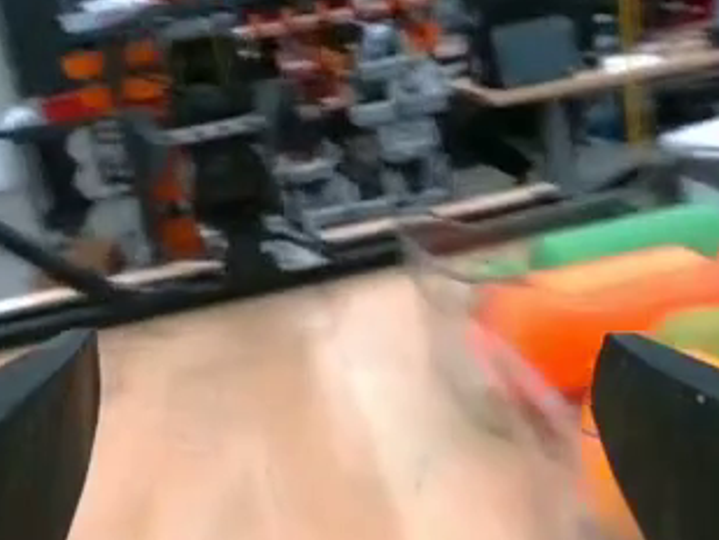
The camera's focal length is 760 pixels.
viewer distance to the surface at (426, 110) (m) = 2.3
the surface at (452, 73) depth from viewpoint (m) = 2.5
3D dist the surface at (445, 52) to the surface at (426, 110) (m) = 0.2
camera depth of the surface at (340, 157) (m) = 2.4
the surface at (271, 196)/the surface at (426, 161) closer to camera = surface at (271, 196)
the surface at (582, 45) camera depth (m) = 2.5
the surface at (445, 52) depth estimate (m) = 2.4
